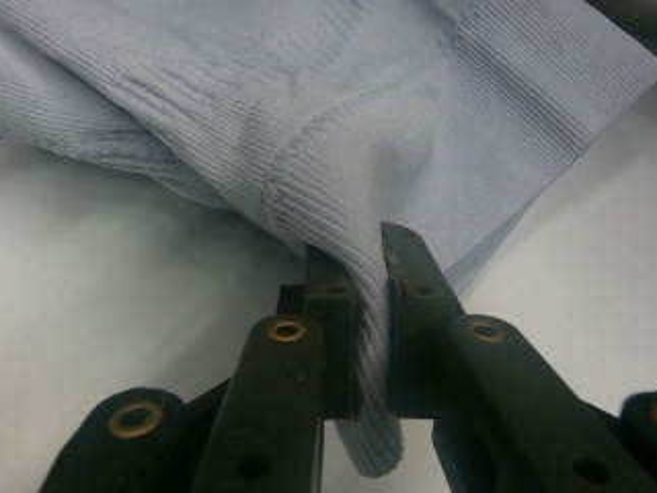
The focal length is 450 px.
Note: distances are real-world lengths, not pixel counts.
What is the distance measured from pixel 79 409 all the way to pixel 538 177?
0.147 m

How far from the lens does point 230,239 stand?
13.1 centimetres

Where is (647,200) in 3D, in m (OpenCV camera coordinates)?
(0.120, -0.017, 0.170)

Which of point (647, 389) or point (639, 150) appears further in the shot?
point (639, 150)

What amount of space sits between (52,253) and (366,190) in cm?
9.5

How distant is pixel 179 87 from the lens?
0.331 feet

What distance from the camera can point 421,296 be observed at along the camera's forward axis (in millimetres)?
81

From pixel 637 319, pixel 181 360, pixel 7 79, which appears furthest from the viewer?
pixel 637 319

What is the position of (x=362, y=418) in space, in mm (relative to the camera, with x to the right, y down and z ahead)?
(7, 33, 87)

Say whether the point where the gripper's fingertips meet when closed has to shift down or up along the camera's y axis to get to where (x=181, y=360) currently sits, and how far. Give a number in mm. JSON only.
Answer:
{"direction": "down", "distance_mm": 29}

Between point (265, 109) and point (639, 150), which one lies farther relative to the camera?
point (639, 150)

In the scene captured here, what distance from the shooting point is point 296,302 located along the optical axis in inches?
3.55

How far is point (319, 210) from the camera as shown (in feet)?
0.299

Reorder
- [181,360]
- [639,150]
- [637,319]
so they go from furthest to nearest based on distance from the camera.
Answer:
[639,150] > [637,319] > [181,360]

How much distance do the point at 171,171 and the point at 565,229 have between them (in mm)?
132

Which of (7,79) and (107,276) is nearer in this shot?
(7,79)

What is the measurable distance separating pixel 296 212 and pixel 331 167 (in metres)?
0.012

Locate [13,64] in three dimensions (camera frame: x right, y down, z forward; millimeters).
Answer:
(-71, -41, 97)

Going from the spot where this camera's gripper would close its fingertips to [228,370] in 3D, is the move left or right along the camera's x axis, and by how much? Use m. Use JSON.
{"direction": "left", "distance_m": 0.035}

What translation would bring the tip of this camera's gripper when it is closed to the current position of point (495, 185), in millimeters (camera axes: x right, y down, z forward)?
(45, -21, 28)

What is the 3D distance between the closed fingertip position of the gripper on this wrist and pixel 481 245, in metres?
0.049

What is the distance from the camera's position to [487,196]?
5.45 inches

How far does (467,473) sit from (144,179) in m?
0.122

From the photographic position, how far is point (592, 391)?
0.441 ft

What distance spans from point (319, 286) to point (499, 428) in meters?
0.039

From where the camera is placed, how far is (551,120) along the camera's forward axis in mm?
139

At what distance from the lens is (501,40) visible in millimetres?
139
